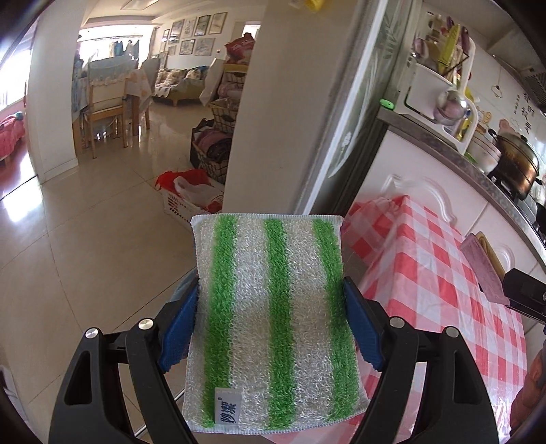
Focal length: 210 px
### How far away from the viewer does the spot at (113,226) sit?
Looks like 0.901 metres.

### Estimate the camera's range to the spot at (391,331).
Around 0.066 metres.

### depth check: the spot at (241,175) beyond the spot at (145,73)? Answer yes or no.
no

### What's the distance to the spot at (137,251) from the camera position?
About 0.845 metres from the camera.

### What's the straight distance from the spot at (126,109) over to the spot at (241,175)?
Roughly 1.963 metres.

